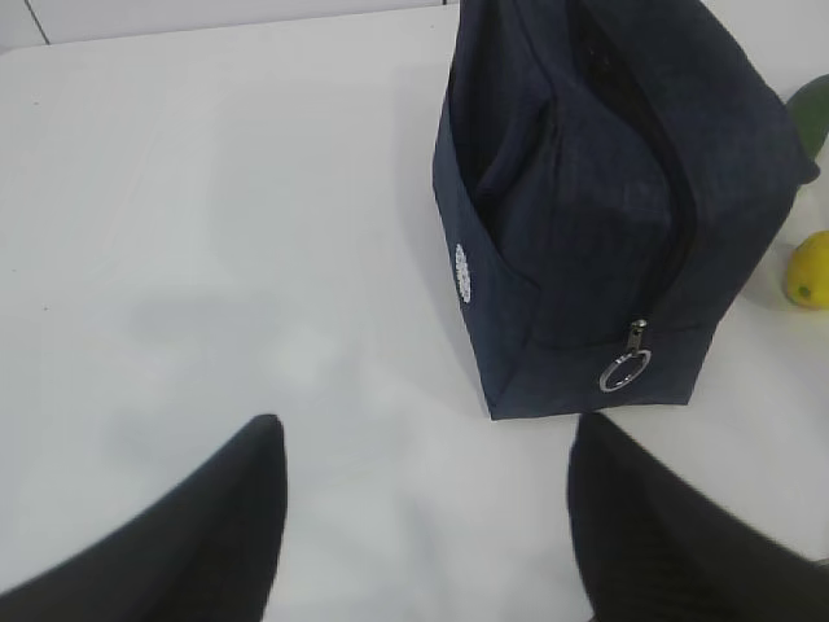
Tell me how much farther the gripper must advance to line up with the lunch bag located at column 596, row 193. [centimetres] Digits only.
14.2

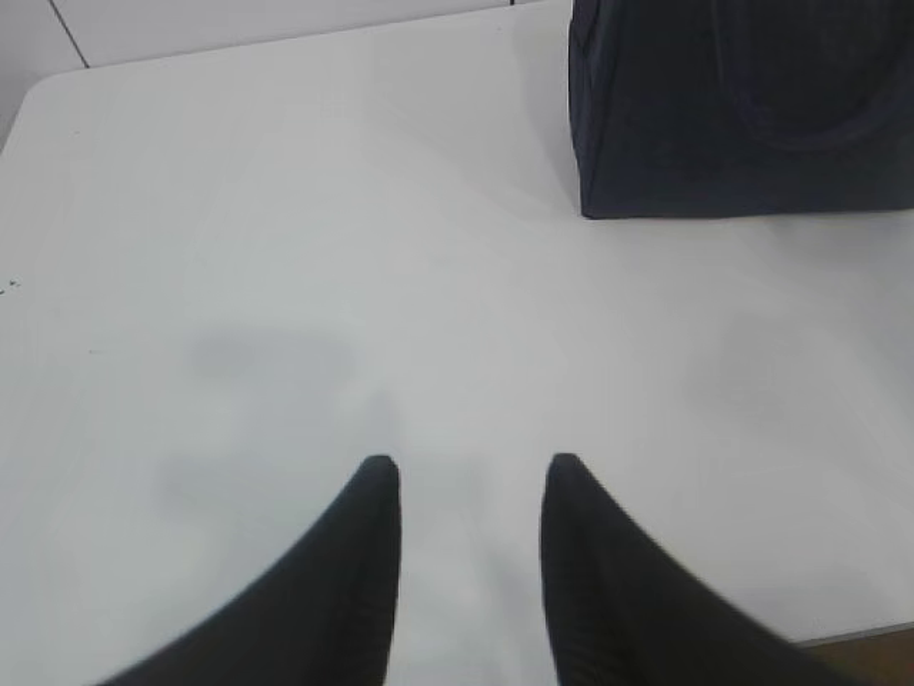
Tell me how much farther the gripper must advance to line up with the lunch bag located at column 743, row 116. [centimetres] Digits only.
22.5

